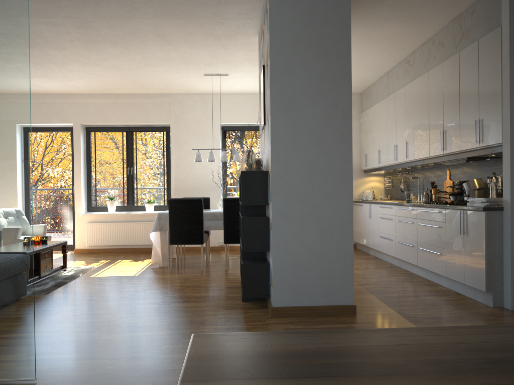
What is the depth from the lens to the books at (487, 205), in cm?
401.9
